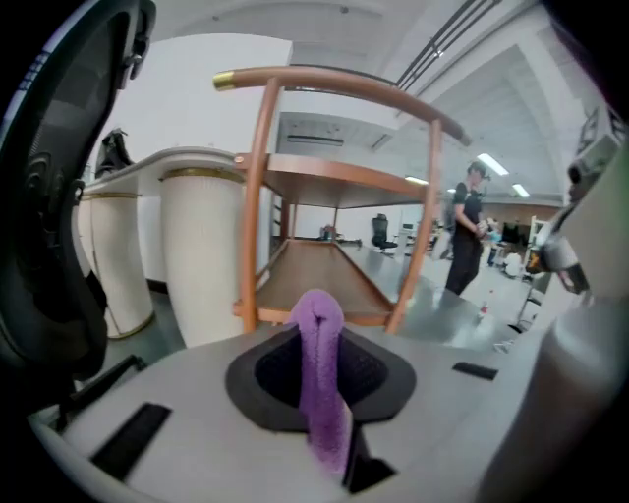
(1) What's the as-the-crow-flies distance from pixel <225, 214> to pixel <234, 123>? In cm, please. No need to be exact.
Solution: Approx. 71 cm
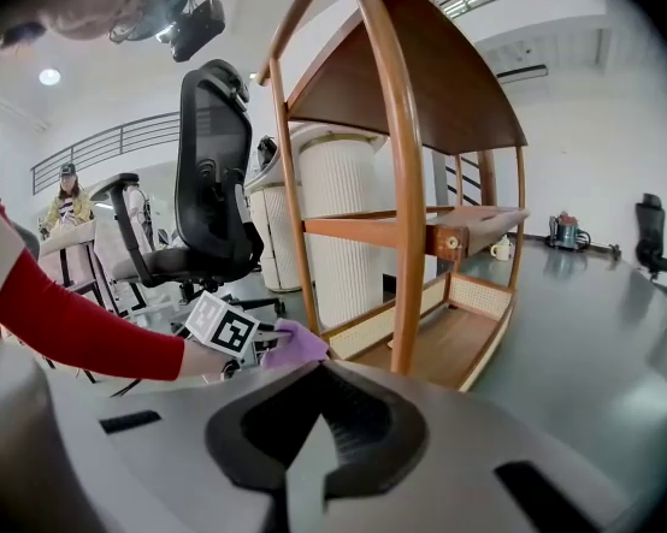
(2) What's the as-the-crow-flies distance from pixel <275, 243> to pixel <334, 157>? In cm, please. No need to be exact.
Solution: Approx. 70 cm
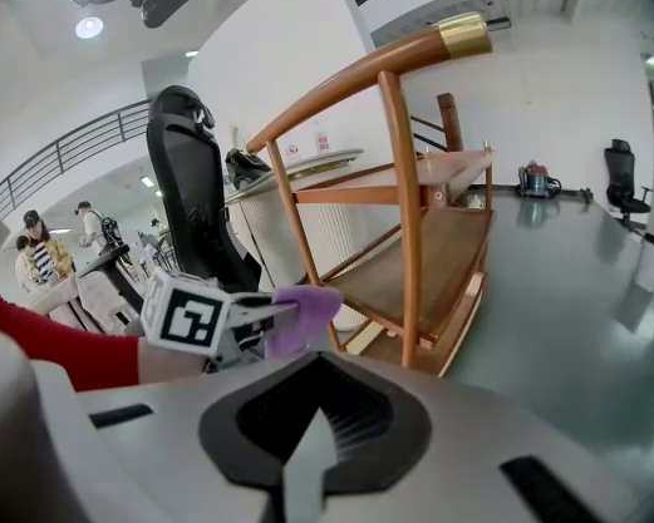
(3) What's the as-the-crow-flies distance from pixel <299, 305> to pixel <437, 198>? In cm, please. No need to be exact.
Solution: Approx. 23 cm
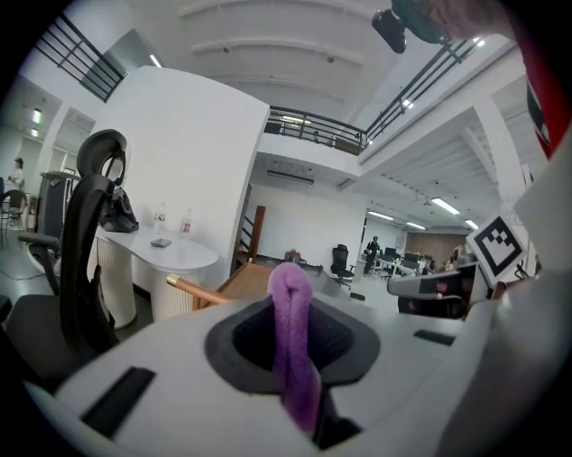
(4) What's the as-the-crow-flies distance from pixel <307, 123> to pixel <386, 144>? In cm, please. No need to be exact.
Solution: Approx. 182 cm
